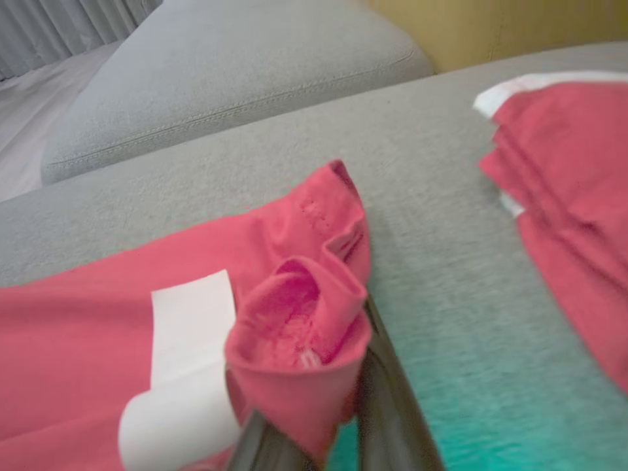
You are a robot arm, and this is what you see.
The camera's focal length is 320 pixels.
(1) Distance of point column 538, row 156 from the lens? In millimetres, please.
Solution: 113
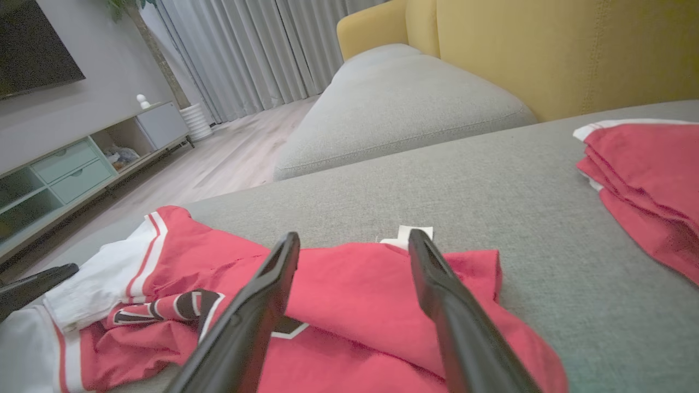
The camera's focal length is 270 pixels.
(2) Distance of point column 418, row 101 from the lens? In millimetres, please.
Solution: 581
